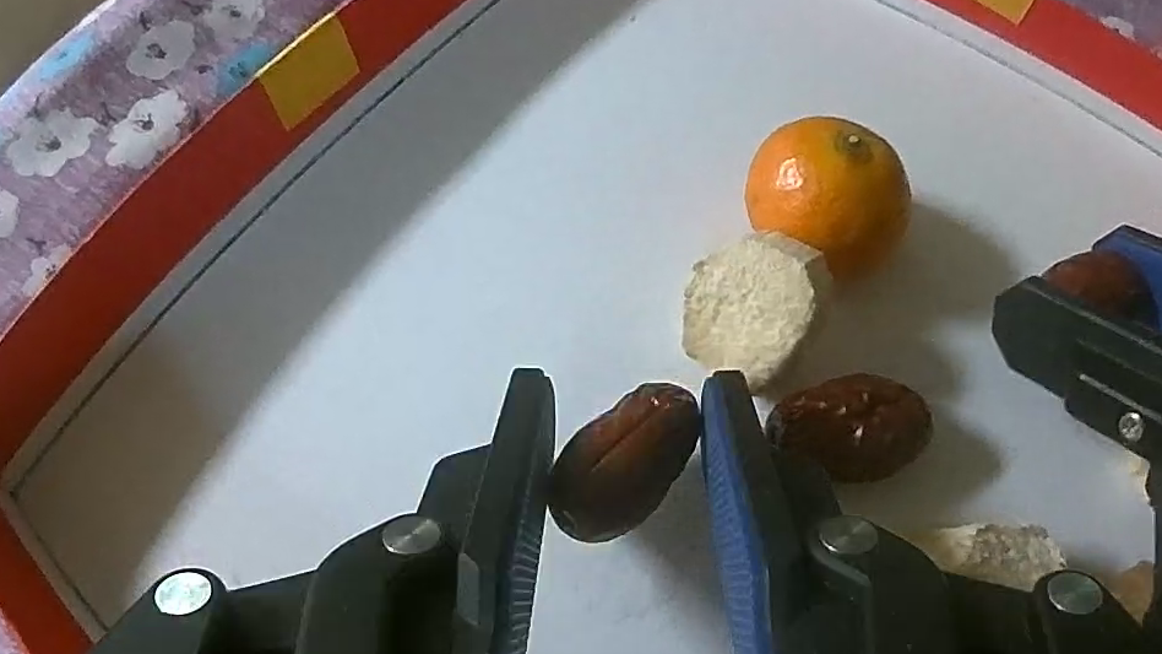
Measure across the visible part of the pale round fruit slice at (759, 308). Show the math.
Physical span ≈ 2.4 cm
Edge pixels: (687, 277), (810, 331)
Span in the image = sqrt((810 - 687)^2 + (331 - 277)^2) = 134 px
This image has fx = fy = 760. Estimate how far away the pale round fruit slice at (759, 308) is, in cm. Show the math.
Depth = focal length * physical span / span in the image = 760 * 2.4 / 134 = 13.6 cm
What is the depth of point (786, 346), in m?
0.12
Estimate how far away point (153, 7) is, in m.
0.19
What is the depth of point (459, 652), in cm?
6.7
